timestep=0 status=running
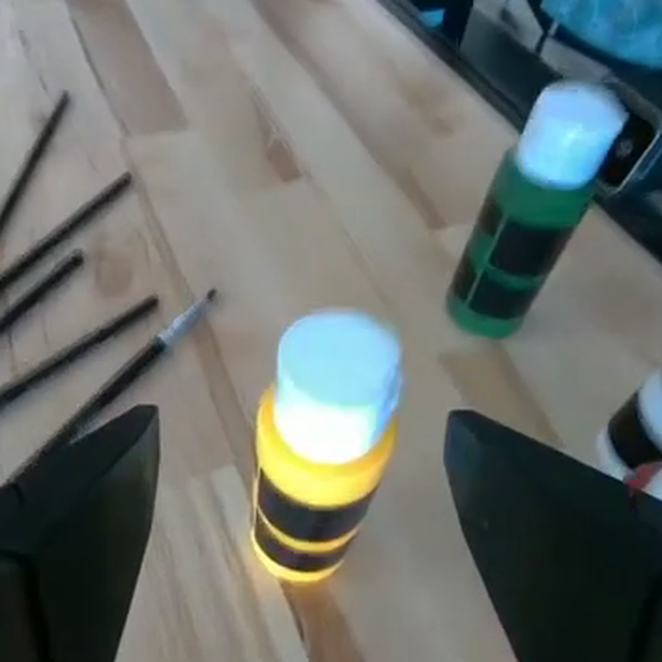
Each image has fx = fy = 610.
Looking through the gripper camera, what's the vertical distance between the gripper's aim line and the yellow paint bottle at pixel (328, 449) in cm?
Down: 1.1cm.
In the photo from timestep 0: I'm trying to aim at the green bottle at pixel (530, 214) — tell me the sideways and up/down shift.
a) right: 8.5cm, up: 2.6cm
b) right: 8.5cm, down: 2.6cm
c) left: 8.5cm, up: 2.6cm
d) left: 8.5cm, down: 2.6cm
a) right: 8.5cm, up: 2.6cm
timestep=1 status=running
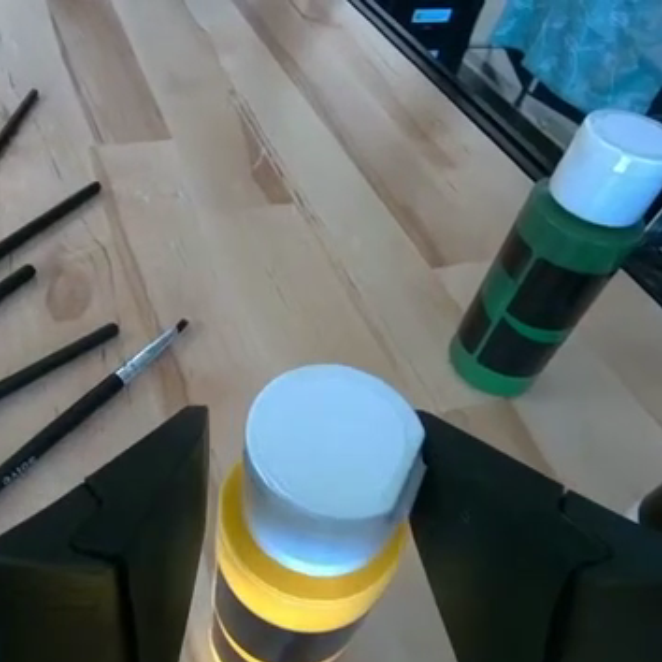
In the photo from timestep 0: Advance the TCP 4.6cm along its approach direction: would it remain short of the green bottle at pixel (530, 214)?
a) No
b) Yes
b) Yes
